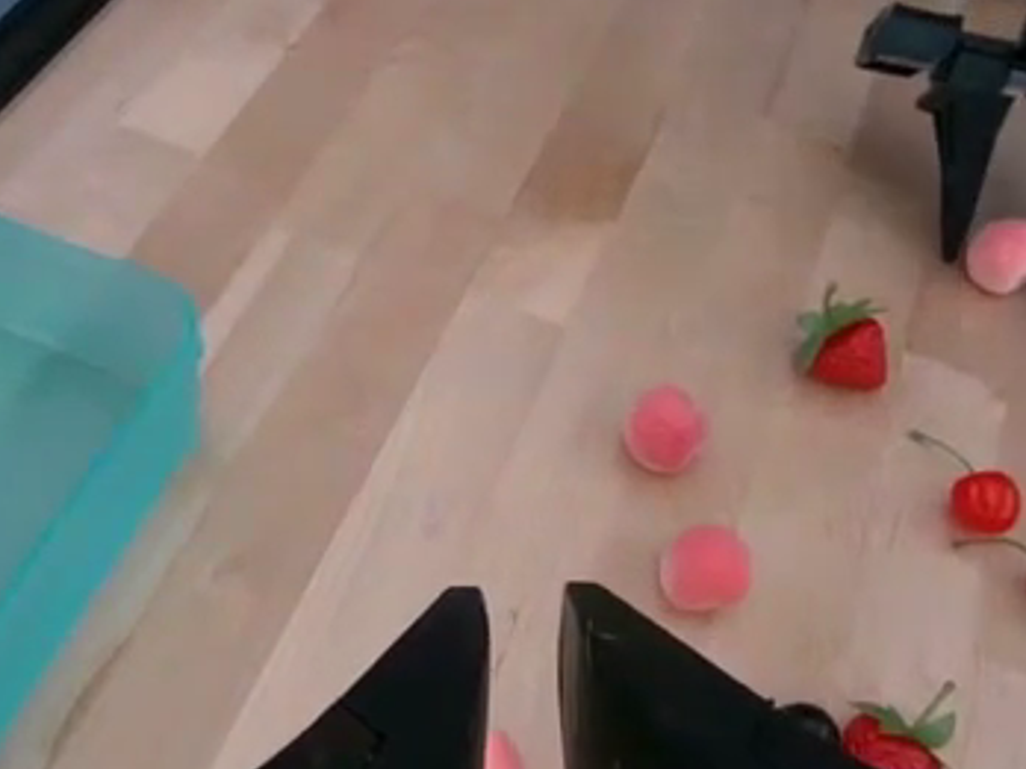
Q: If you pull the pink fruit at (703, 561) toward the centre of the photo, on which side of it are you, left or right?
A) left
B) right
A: A) left
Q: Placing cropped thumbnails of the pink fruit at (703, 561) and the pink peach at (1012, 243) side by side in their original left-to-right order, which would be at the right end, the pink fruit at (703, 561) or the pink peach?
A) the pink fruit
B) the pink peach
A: B) the pink peach
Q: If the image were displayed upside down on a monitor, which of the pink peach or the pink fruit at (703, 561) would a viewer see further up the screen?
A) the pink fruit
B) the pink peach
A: A) the pink fruit
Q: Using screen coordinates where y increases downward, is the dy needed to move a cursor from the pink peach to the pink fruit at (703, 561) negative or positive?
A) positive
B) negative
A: A) positive
